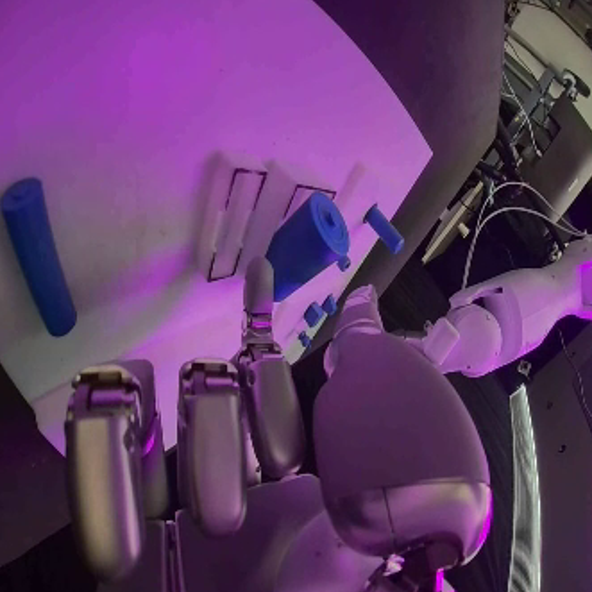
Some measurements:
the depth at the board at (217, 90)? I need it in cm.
7.9

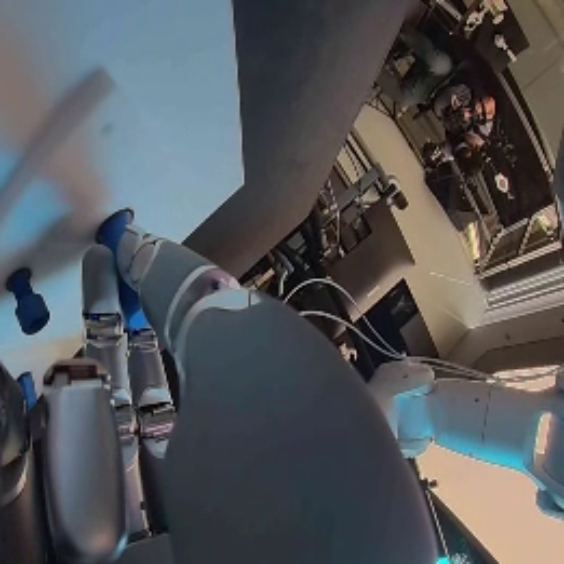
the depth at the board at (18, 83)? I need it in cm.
4.3

